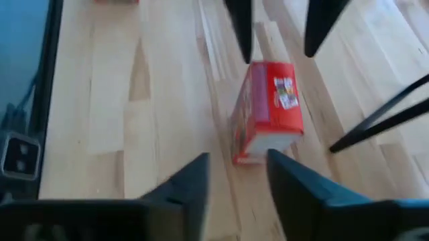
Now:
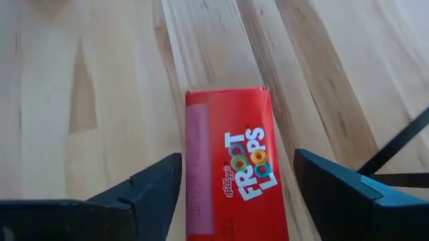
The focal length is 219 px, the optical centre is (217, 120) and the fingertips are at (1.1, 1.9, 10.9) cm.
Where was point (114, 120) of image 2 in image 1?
[164, 95]
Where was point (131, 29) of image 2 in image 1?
[179, 36]
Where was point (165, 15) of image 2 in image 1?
[205, 31]
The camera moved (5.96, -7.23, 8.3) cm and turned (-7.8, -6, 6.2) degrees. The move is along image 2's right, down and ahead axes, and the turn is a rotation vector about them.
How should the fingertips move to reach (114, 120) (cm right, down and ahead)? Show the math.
In image 1: (164, 95)
Lens distortion: small
With the camera's turn undone = (164, 95) rotated by (7.8, 6, -6.2) degrees = (183, 70)
Disparity in x = 183 - 114 = 69 px
Pixels from centre = 183 - 217 = -34 px
Depth = (focal length * move right - pixels from centre * move ahead) / disparity = (219 * 5.96 - (-34) * 8.3) / 69 = (1305.24 - (-282.2)) / 69 = 1587.44 / 69 = 23.0 cm
Right of the camera = (x - centre x) * depth / focal length = (114 - 217) * 23.0 / 219 = -10.8 cm
Down from the camera = (y - centre y) * depth / focal length = (120 - 120) * 23.0 / 219 = 0.0 cm
From the fingertips = (right, down, depth) - fingertips = (-10.8, 0.0, 23.0) - (1.1, 1.9, 10.9) = (-11.9, -1.9, 12.1) cm
Between the fingers? no
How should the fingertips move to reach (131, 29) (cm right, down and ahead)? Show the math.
In image 1: (179, 36)
Lens distortion: small
With the camera's turn undone = (179, 36) rotated by (7.8, 6, -6.2) degrees = (190, 5)
Disparity in x = 190 - 131 = 59 px
Pixels from centre = 190 - 217 = -27 px
Depth = (focal length * move right - pixels from centre * move ahead) / disparity = (219 * 5.96 - (-27) * 8.3) / 59 = (1305.24 - (-224.1)) / 59 = 1529.34 / 59 = 25.9 cm
Right of the camera: about -10.3 cm
Down from the camera: about -10.9 cm
From the fingertips = (right, down, depth) - fingertips = (-10.3, -10.9, 25.9) - (1.1, 1.9, 10.9) = (-11.4, -12.8, 15.0) cm
Between the fingers? no
